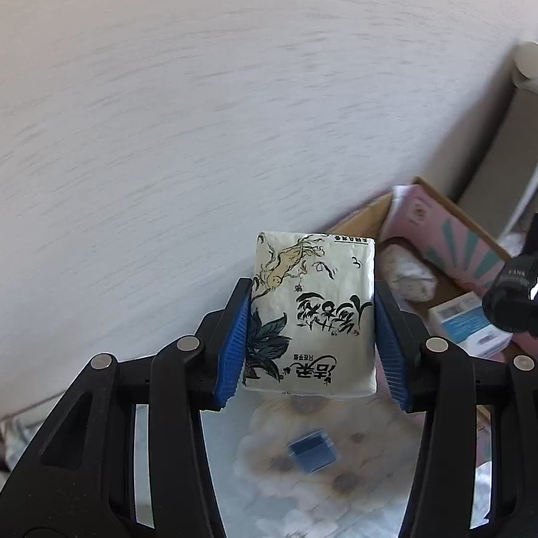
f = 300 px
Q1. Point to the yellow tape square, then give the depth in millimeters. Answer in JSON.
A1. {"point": null, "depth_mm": null}

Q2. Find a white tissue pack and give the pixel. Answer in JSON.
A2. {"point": [313, 312]}

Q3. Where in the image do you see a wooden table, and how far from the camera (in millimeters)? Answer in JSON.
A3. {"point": null, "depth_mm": null}

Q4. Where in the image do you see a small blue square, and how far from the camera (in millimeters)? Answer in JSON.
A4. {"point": [313, 448], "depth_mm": 209}

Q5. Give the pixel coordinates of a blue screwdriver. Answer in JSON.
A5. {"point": null}

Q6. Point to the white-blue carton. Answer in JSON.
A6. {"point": [466, 323]}

